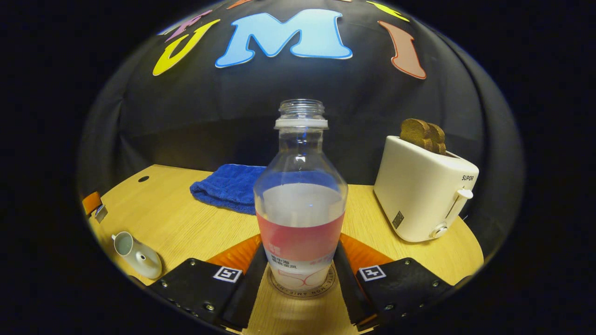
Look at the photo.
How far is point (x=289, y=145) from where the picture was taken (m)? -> Approximately 0.076 m.
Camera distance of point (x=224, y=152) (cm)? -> Approximately 37.7 cm.
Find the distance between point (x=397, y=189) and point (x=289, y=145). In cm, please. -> Approximately 23.8 cm.
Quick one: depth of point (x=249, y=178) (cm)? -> Approximately 31.9 cm.
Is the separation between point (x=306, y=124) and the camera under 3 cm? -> Nope.
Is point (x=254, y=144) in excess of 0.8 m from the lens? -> Nope.
